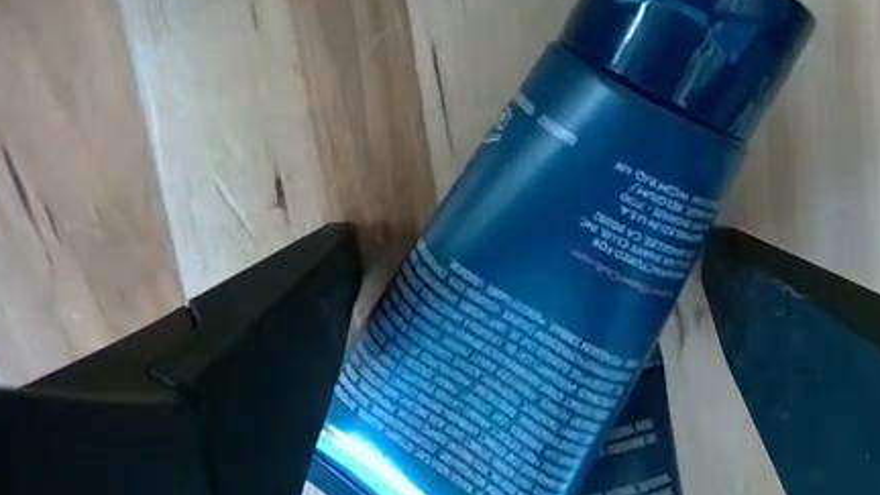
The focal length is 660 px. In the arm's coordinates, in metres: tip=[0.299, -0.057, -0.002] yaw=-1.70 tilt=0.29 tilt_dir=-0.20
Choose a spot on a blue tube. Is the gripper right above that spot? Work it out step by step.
Blue tube: at (491, 418)
Spot straight below the gripper: (531, 268)
Gap right in the picture ≈ -0.007 m
Gap up in the picture ≈ -0.014 m
Picture right, in the arm's axes = (cos(yaw), sin(yaw)) = (cos(-1.70), sin(-1.70)) = (-0.129, -0.992)
Picture up, in the arm's axes = (-sin(yaw), cos(yaw)) = (0.992, -0.129)
Move = gap right · picture right + gap up · picture up = -0.007 · (-0.129, -0.992) + (-0.014) · (0.992, -0.129) = (-0.013, 0.009) m
Target = tip + move = (0.299, -0.057) + (-0.013, 0.009) = (0.286, -0.048) m
Length of the move = √((-0.013)² + 0.009²) = 0.016 m
Lined up (within 0.02 m)? 0.016 < 0.02, so yes
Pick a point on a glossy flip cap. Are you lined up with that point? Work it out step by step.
Glossy flip cap: at (685, 25)
Spot straight below the gripper: (531, 268)
Gap right in the picture ≈ 0.016 m
Gap up in the picture ≈ 0.036 m
Picture right, in the arm's axes = (cos(yaw), sin(yaw)) = (cos(-1.70), sin(-1.70)) = (-0.129, -0.992)
Picture up, in the arm's axes = (-sin(yaw), cos(yaw)) = (0.992, -0.129)
Move = gap right · picture right + gap up · picture up = 0.016 · (-0.129, -0.992) + 0.036 · (0.992, -0.129) = (0.034, -0.021) m
Target = tip + move = (0.299, -0.057) + (0.034, -0.021) = (0.333, -0.078) m
Length of the move = √(0.034² + (-0.021)²) = 0.040 m
Lined up (within 0.02 m)? 0.040 ≥ 0.02, so no
